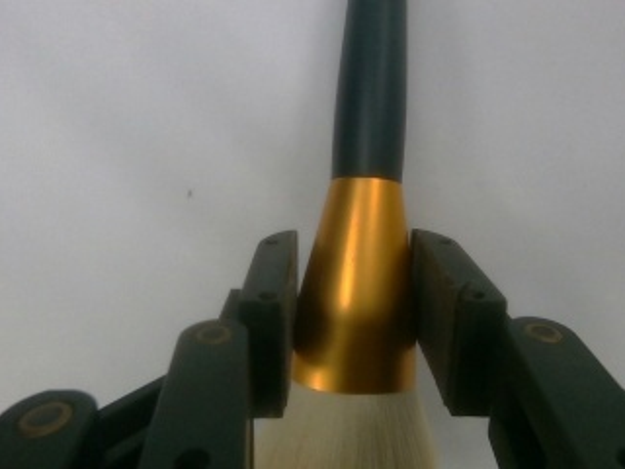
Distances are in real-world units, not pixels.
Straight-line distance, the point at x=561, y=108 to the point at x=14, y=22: 17.6 cm.
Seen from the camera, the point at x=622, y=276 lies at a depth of 12.0 cm.
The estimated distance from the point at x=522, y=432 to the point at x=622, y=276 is 8.3 cm.
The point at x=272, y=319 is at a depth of 7.0 cm.
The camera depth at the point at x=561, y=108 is 11.6 cm.
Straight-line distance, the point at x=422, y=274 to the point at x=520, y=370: 3.0 cm.
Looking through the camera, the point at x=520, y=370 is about 6.1 cm away.
